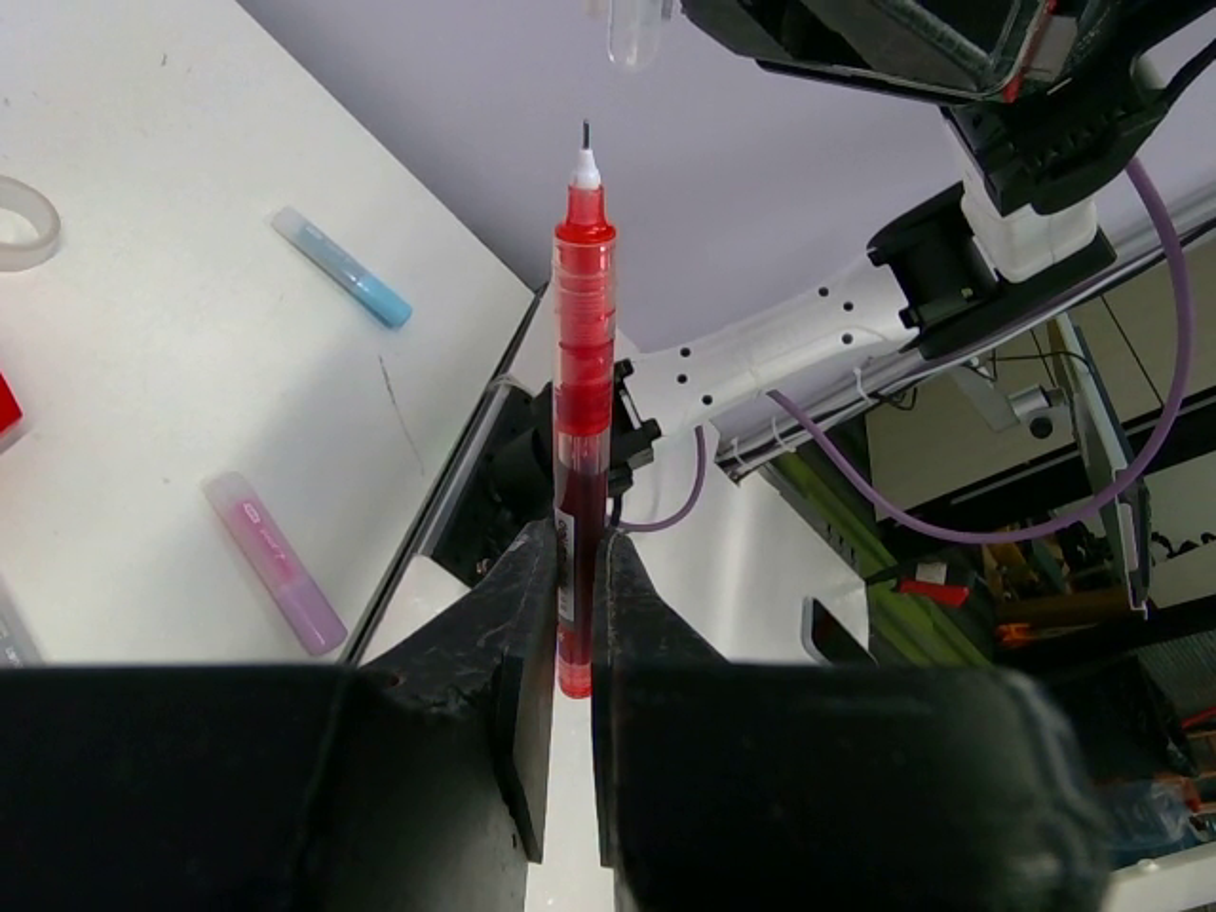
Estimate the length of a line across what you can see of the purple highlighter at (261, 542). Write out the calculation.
True size ≈ 12.0 cm
Opposite edges: (218, 477), (332, 648)
Apparent size = sqrt((332 - 218)^2 + (648 - 477)^2) = 206 px
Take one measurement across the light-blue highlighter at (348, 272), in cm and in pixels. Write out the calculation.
True size ≈ 12.0 cm
Opposite edges: (279, 211), (405, 322)
Apparent size = sqrt((405 - 279)^2 + (322 - 211)^2) = 168 px
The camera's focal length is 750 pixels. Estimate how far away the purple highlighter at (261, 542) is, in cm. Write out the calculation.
Distance = focal length * true size / apparent size = 750 * 12.0 / 206 = 43.7 cm
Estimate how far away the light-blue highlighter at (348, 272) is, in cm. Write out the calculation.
Distance = focal length * true size / apparent size = 750 * 12.0 / 168 = 53.6 cm
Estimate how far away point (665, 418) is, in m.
0.497
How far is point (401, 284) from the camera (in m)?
0.620
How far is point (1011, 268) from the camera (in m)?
0.442
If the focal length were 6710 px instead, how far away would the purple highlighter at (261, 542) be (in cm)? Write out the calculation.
Distance = focal length * true size / apparent size = 6710 * 12.0 / 206 = 390.9 cm
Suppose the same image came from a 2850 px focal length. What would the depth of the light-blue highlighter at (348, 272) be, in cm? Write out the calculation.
Distance = focal length * true size / apparent size = 2850 * 12.0 / 168 = 203.6 cm
